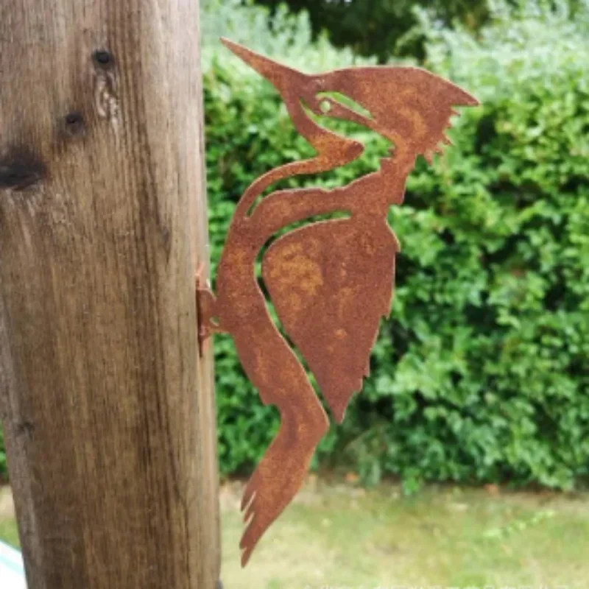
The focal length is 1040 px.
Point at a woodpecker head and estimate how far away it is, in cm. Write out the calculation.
Location: (376, 99)
Opposite edges: (226, 46), (478, 103)
Span in pixels = √((478 − 226)² + (103 − 46)²) = 258 px
Real span ≈ 10.2 cm
Depth = focal length × real span / span in pixels = 1040 × 10.2 / 258 = 41.1 cm
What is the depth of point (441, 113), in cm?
40.7
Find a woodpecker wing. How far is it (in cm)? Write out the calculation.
Location: (333, 297)
Opposite edges: (333, 221), (339, 421)
Span in pixels = √((339 − 333)² + (421 − 221)²) = 200 px
Real span ≈ 8.1 cm
Depth = focal length × real span / span in pixels = 1040 × 8.1 / 200 = 42.1 cm
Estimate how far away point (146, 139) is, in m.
0.387
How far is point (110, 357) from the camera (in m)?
0.406
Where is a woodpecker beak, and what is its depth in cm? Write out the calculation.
Location: (268, 68)
Opposite edges: (221, 40), (299, 86)
Span in pixels = √((299 − 221)² + (86 − 40)²) = 91 px
Real span ≈ 3.6 cm
Depth = focal length × real span / span in pixels = 1040 × 3.6 / 91 = 41.1 cm
